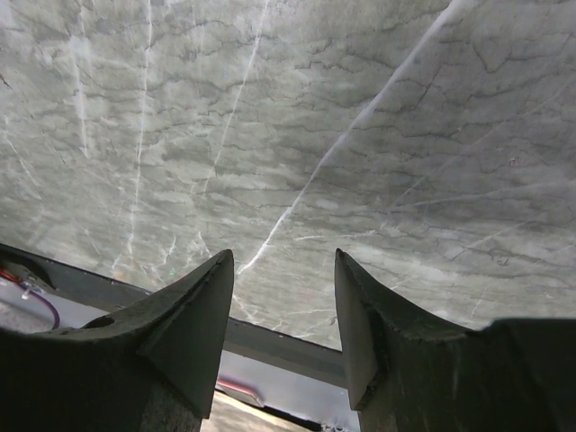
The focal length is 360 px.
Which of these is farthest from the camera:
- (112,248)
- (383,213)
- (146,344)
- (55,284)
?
(55,284)

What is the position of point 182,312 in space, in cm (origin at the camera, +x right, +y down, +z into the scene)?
(-2.7, 2.3, 8.4)

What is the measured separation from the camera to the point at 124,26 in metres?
0.116

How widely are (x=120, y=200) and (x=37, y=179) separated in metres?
0.063

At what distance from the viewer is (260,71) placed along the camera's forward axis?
0.115m

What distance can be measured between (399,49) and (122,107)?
0.114m

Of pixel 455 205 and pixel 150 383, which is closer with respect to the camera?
pixel 150 383

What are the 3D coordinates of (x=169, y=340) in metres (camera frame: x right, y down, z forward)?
(-0.027, 0.027, 0.076)

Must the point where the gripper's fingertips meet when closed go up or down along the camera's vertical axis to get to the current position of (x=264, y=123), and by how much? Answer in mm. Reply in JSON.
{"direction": "up", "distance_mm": 52}

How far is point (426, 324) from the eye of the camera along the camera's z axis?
0.242 ft

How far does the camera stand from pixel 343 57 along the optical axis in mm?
103

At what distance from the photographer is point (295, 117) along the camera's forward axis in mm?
126

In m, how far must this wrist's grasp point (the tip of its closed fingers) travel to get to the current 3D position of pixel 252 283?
0.117

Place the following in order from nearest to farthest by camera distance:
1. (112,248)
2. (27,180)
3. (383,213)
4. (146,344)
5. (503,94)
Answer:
(146,344) → (503,94) → (383,213) → (27,180) → (112,248)

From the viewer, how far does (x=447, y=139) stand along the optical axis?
0.374 feet

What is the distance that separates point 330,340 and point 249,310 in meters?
0.075

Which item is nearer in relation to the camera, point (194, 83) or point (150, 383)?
point (150, 383)

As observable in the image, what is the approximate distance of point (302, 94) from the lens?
11.7 centimetres

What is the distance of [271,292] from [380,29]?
7.96 inches

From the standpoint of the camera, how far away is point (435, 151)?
11.9cm

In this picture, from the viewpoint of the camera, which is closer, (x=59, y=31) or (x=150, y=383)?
(x=150, y=383)

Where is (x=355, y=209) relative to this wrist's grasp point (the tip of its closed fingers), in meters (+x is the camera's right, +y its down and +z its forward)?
(0.032, -0.021, 0.007)

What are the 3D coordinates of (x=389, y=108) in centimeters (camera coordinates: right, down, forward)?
(3.0, -3.4, 11.2)

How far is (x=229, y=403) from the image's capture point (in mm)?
1000

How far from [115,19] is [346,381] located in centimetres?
38.2

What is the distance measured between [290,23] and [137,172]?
0.401 ft

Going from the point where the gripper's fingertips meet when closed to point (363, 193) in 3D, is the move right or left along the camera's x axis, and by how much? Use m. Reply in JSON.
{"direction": "right", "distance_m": 0.033}
